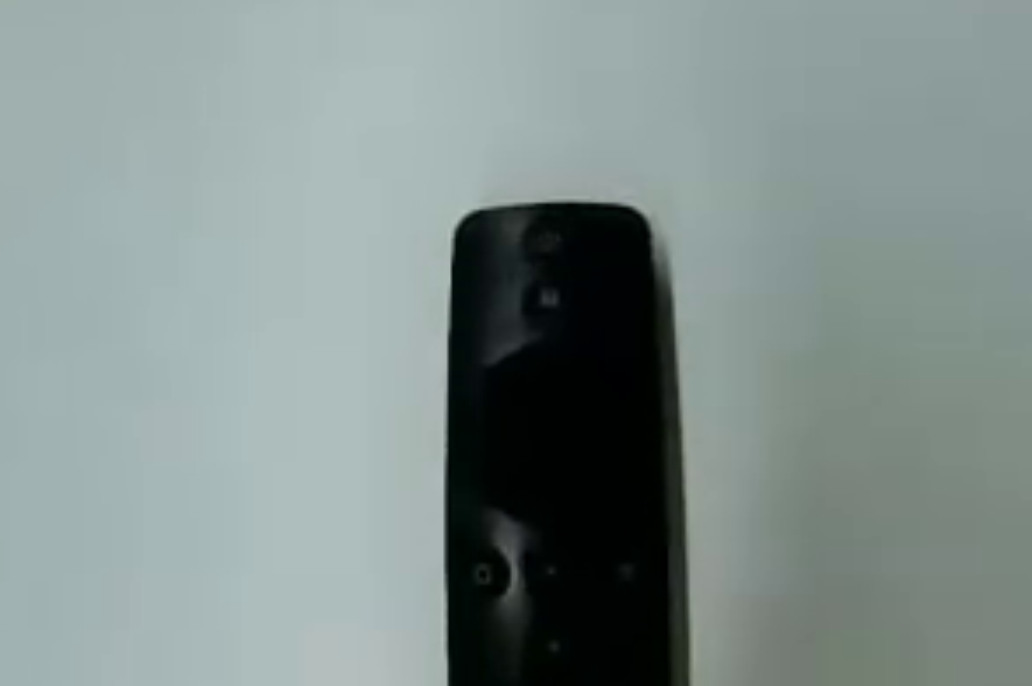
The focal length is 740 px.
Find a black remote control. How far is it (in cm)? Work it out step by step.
Position in the image: (557, 596)
Opposite edges: (449, 620), (683, 608)
Size in pixels = sqrt((683 - 449)^2 + (620 - 608)^2) = 234 px
True size: about 3.7 cm
Distance = focal length * true size / size in pixels = 740 * 3.7 / 234 = 11.7 cm
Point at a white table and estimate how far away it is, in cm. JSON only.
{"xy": [117, 211], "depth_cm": 15.7}
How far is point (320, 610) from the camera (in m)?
0.133
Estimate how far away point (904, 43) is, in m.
0.160
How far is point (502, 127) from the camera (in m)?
0.156
